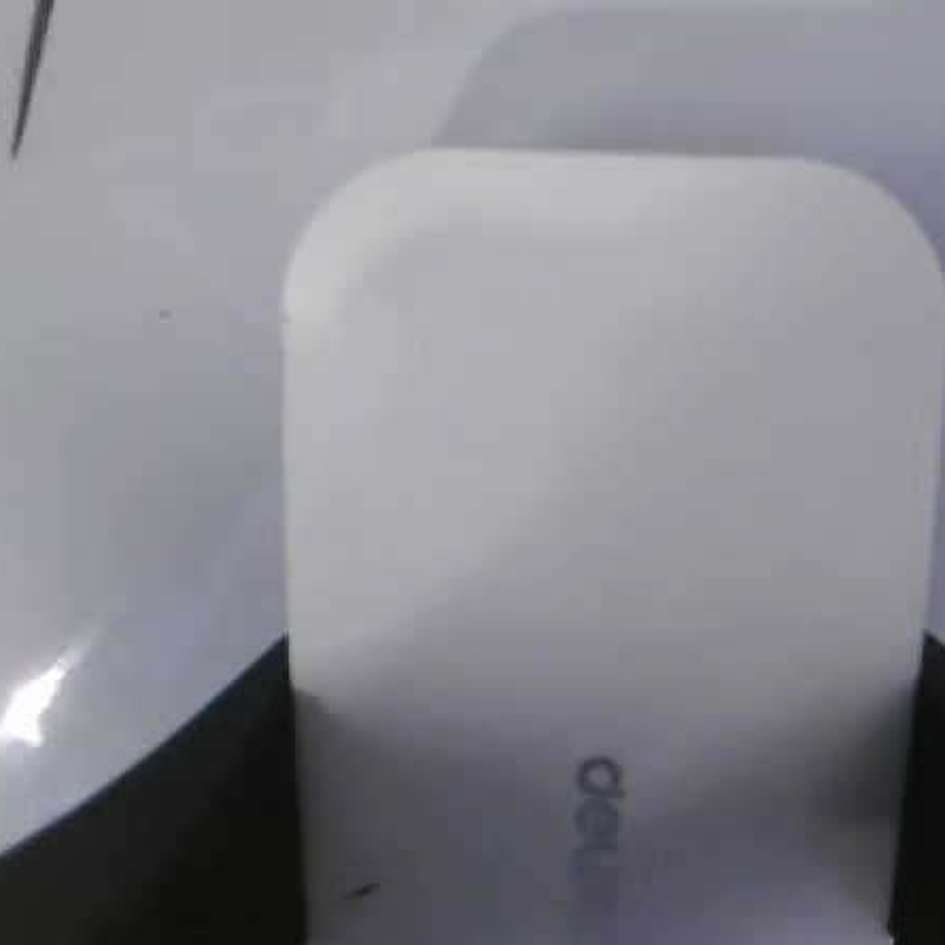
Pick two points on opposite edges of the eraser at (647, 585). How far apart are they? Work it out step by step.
True span ≈ 6.0 cm
Opposite edges: (287, 585), (926, 585)
Apparent span = 926 - 287 = 639 px
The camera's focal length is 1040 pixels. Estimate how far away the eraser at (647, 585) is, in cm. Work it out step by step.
Depth = focal length * true span / apparent span = 1040 * 6.0 / 639 = 9.8 cm
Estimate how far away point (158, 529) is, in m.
0.141
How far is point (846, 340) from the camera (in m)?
0.094
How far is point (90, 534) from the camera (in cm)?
14.2
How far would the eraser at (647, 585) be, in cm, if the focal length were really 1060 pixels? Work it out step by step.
Depth = focal length * true span / apparent span = 1060 * 6.0 / 639 = 10.0 cm
